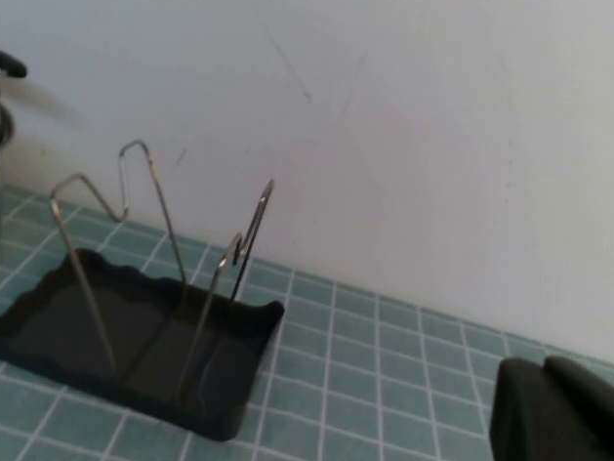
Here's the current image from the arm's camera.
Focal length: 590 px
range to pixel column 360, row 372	53 cm
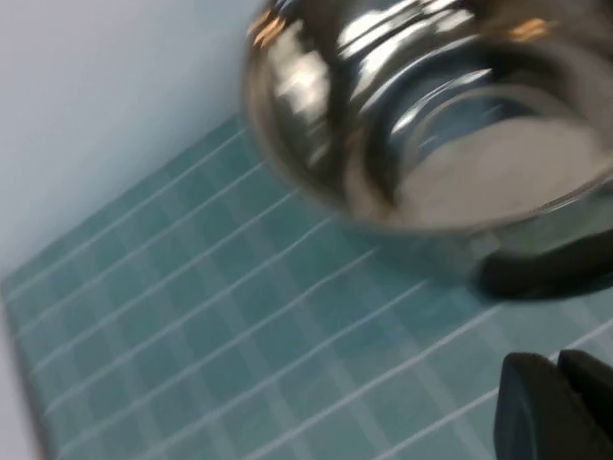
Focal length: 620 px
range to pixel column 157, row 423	46 cm
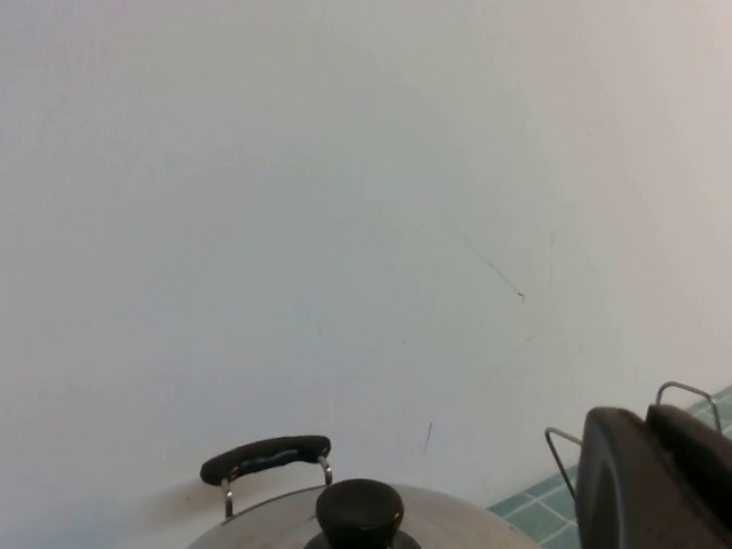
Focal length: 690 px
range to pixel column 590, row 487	11 cm
